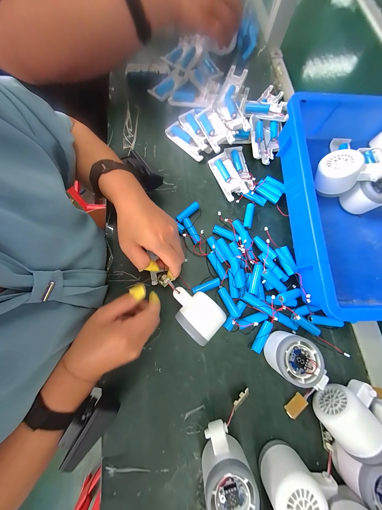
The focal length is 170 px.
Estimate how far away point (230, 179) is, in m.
0.316
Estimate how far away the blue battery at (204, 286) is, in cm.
28.3
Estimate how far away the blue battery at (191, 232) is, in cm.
30.3
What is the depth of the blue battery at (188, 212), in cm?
31.4
